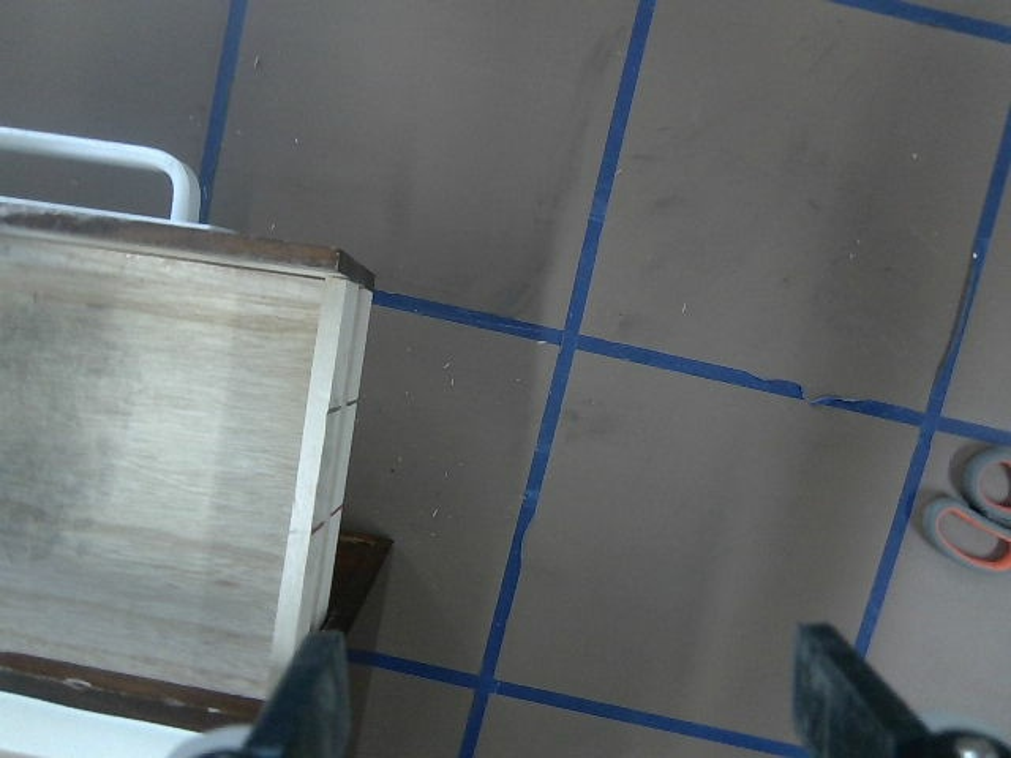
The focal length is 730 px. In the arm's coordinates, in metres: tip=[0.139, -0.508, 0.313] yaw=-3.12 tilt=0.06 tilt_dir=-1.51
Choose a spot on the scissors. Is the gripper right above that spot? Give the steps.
Scissors: pixel (988, 517)
Where the gripper would land: (532, 445)
Error right in the image ≈ 0.294 m
Error up in the image ≈ -0.051 m
Image right, in the arm's axes = (cos(yaw), sin(yaw)) = (cos(-3.12), sin(-3.12)) = (-1.000, -0.022)
Image up, in the arm's axes = (-sin(yaw), cos(yaw)) = (0.022, -1.000)
Move = error right × image right + error up × image up = 0.294 × (-1.000, -0.022) + (-0.051) × (0.022, -1.000) = (-0.295, 0.045) m
Goal = tip + move = (0.139, -0.508) + (-0.295, 0.045) = (-0.156, -0.463) m
Length of the move = √((-0.295)² + 0.045²) = 0.298 m
Lined up (within 0.02 m)? 0.298 ≥ 0.02, so no
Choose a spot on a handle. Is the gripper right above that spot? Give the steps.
Handle: pixel (942, 509)
Where the gripper would land: (532, 445)
Error right in the image ≈ 0.262 m
Error up in the image ≈ -0.045 m
Image right, in the arm's axes = (cos(yaw), sin(yaw)) = (cos(-3.12), sin(-3.12)) = (-1.000, -0.022)
Image up, in the arm's axes = (-sin(yaw), cos(yaw)) = (0.022, -1.000)
Move = error right × image right + error up × image up = 0.262 × (-1.000, -0.022) + (-0.045) × (0.022, -1.000) = (-0.263, 0.039) m
Goal = tip + move = (0.139, -0.508) + (-0.263, 0.039) = (-0.124, -0.469) m
Length of the move = √((-0.263)² + 0.039²) = 0.266 m
Lined up (within 0.02 m)? 0.266 ≥ 0.02, so no
